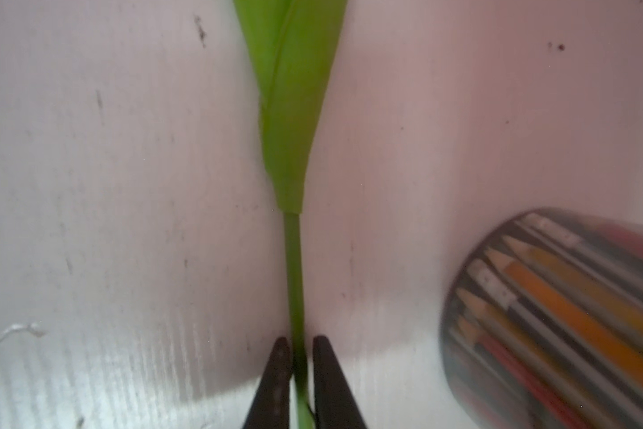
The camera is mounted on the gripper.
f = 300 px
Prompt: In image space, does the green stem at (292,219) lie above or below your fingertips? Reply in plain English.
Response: In the picture, the green stem at (292,219) is above the fingertips.

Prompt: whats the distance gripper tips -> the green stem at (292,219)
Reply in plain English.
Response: I'd put it at 4.1 cm.

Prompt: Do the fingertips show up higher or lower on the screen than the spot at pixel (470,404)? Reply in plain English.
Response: The fingertips are higher in the image.

